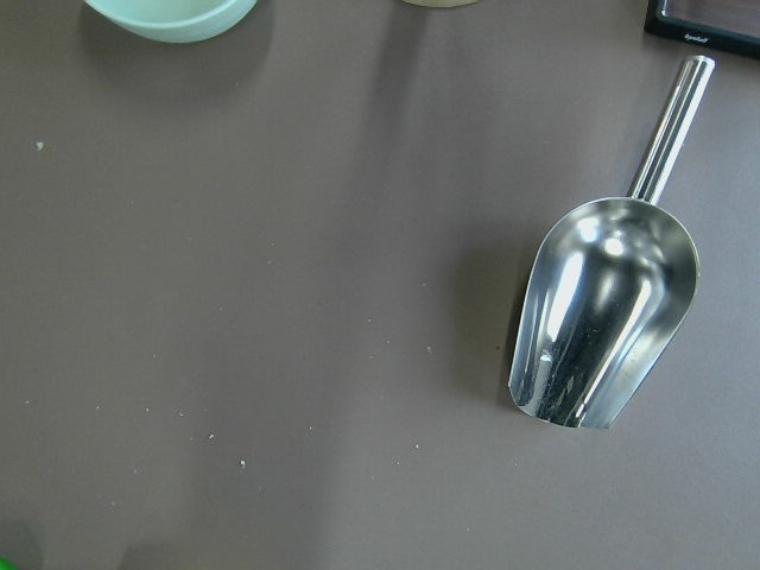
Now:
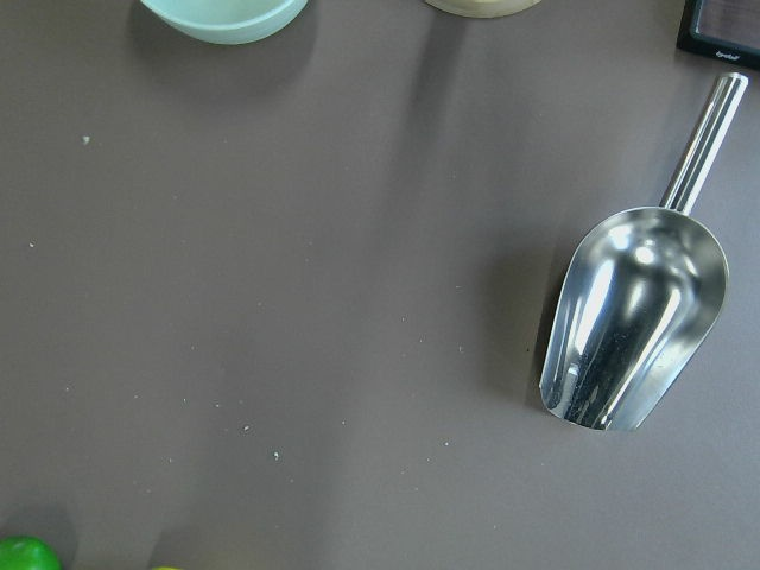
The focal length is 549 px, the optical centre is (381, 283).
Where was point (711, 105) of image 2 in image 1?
[677, 89]
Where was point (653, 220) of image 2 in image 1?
[621, 210]
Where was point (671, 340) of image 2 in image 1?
[643, 332]
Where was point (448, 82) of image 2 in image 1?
[409, 74]
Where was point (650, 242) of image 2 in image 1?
[619, 234]
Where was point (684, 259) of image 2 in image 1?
[654, 249]
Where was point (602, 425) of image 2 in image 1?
[575, 423]
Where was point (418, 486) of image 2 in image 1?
[389, 490]
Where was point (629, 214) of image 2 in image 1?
[597, 205]
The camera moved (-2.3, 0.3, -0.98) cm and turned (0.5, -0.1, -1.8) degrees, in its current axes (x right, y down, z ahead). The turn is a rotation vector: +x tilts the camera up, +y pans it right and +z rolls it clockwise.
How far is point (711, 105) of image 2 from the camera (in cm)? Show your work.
Match in image 1: (677, 89)
Lens distortion: small
Corrected for the turn = (677, 89) rotated by (-0.5, 0.1, 1.8) degrees = (683, 104)
Parallax in x = 683 - 711 = -28 px
Pixels from centre = 683 - 381 = 302 px
Depth = (focal length · move right - pixels from centre · move ahead) / parallax = (549 · (-2.3) - 302 · (-0.98)) / (-28) = (-1262.7 - (-295.96)) / (-28) = -966.74 / (-28) = 34.5 cm
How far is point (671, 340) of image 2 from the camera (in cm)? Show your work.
Match in image 1: (643, 332)
Lens distortion: small
Corrected for the turn = (643, 332) rotated by (-0.5, 0.1, 1.8) degrees = (643, 345)
Parallax in x = 643 - 671 = -28 px
Pixels from centre = 643 - 381 = 262 px
Depth = (focal length · move right - pixels from centre · move ahead) / parallax = (549 · (-2.3) - 262 · (-0.98)) / (-28) = (-1262.7 - (-256.76)) / (-28) = -1005.94 / (-28) = 35.9 cm
